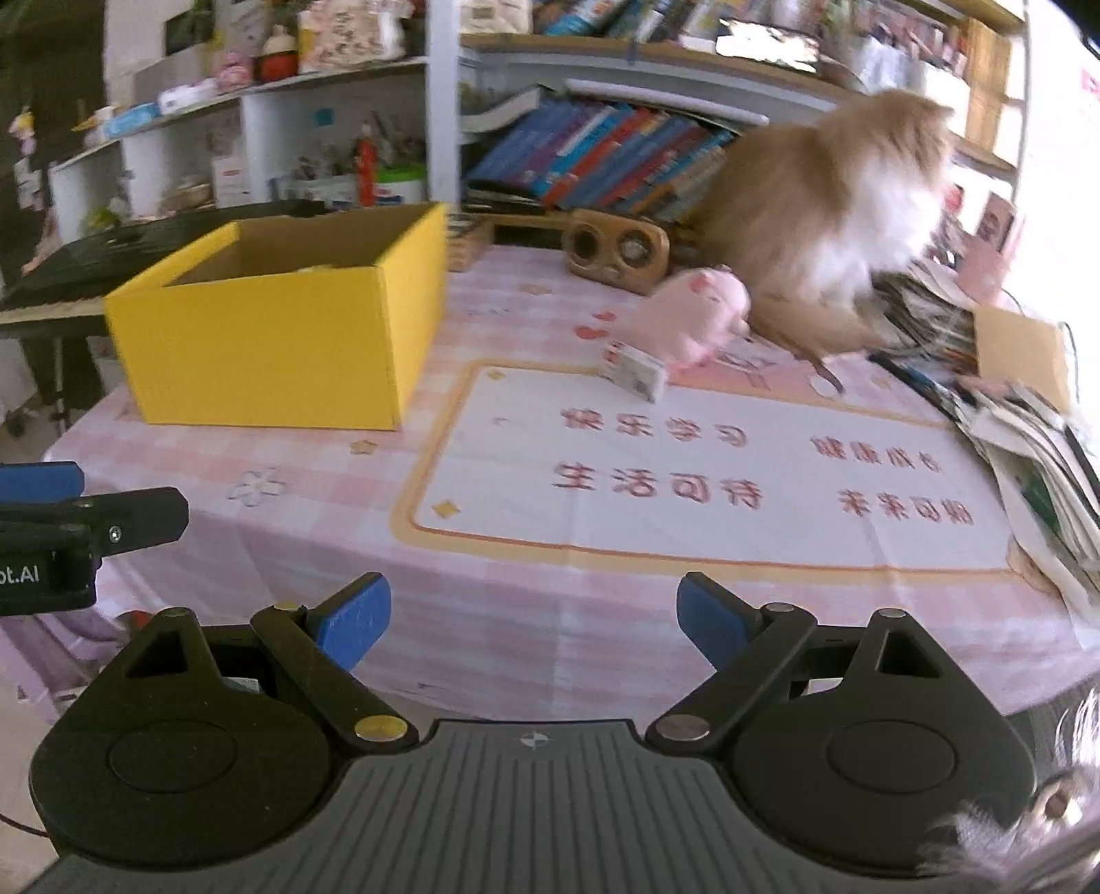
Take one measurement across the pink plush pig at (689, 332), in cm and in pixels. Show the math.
True span ≈ 7.2 cm
Edges: (656, 287), (710, 360)
Span in the image = √((710 − 656)² + (360 − 287)²) = 91 px
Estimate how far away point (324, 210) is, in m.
0.73
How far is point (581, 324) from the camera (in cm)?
49.2
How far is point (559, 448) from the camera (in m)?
0.34
